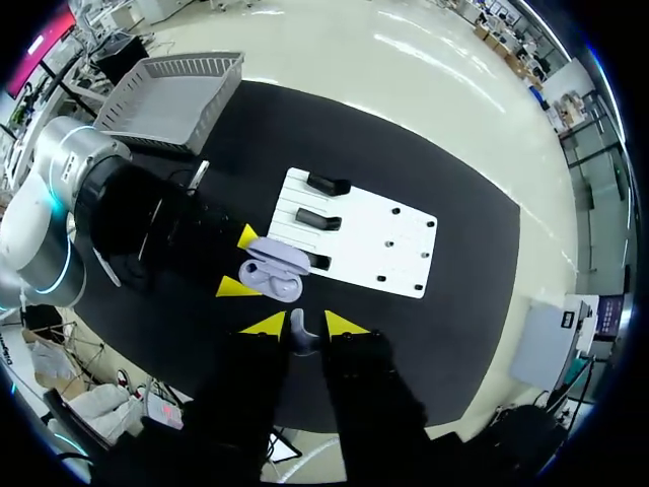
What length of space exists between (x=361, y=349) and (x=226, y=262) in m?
0.13

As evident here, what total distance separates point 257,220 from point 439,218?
346 mm

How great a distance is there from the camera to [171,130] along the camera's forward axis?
341 mm

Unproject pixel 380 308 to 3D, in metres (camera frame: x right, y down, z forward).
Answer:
(0.118, 0.125, 0.344)

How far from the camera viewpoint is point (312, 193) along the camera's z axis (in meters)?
0.35

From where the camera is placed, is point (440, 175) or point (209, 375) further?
point (440, 175)

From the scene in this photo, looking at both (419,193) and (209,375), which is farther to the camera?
(419,193)

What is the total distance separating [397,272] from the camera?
349 mm

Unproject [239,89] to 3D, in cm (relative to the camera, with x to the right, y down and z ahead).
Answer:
(-15.6, -31.7, 36.3)

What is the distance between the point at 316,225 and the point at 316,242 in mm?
30

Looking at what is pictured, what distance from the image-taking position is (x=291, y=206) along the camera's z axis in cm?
34.2

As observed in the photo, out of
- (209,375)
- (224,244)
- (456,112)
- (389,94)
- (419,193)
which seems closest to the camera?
(224,244)

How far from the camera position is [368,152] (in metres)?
0.37

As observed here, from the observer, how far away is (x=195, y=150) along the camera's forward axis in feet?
1.04

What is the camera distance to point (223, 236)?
6.49 inches

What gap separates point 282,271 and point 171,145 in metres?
0.31

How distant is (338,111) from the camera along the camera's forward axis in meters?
0.38

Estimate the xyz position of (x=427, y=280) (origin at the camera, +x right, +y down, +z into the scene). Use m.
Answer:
(0.217, 0.082, 0.359)

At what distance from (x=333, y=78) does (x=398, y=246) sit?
1.288ft

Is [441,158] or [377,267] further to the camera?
[441,158]

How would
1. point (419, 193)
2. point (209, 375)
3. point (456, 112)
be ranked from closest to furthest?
point (209, 375) → point (419, 193) → point (456, 112)

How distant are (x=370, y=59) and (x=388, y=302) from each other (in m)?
0.60

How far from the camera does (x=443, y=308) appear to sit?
358 mm
